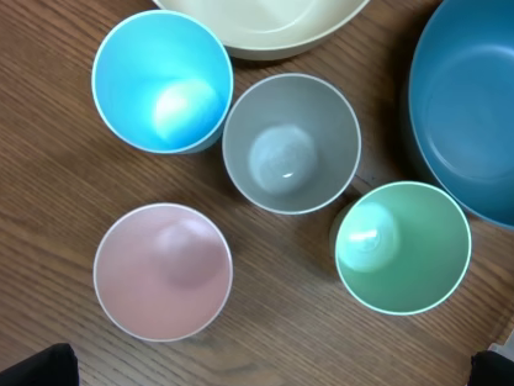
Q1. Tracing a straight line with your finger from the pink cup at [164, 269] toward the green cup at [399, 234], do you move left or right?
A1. Right.

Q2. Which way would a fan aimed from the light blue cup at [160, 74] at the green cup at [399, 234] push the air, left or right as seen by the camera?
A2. Right.

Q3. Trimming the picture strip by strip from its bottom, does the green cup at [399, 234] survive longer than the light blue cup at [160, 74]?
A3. No.

